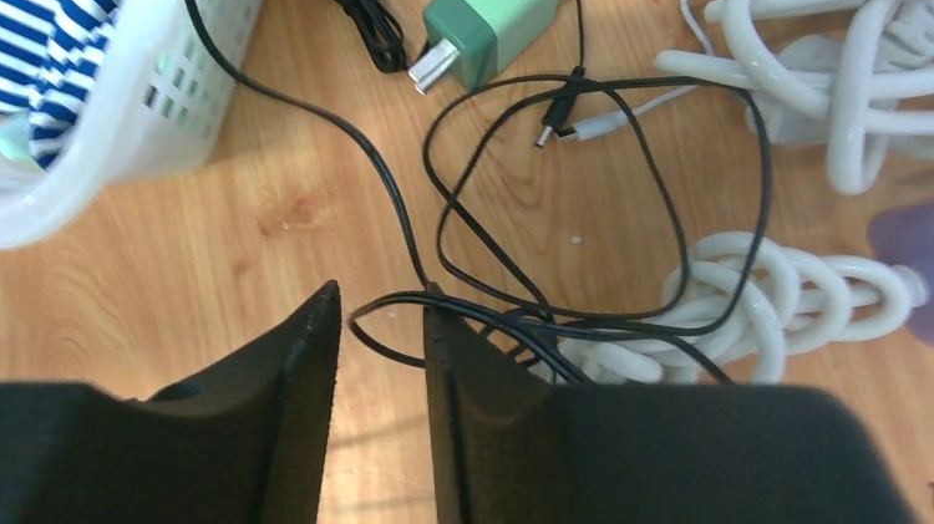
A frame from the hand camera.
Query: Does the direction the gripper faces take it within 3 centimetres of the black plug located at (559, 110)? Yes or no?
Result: no
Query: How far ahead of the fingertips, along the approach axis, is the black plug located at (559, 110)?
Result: about 0.086 metres
